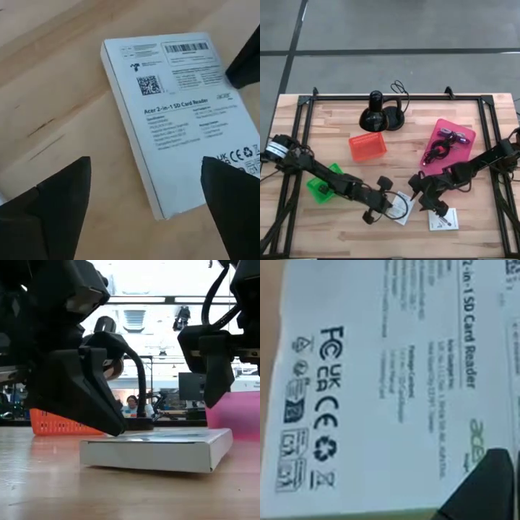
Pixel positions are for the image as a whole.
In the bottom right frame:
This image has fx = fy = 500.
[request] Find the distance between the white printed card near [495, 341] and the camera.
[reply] Approx. 12.0 centimetres
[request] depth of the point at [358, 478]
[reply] Approx. 12.3 centimetres
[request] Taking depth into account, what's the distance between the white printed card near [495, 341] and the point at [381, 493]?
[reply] Approx. 4.5 centimetres
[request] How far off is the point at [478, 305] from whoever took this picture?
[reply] Approx. 12.6 centimetres
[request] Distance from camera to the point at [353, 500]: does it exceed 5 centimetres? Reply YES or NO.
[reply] YES
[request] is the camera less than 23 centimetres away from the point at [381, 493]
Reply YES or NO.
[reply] YES
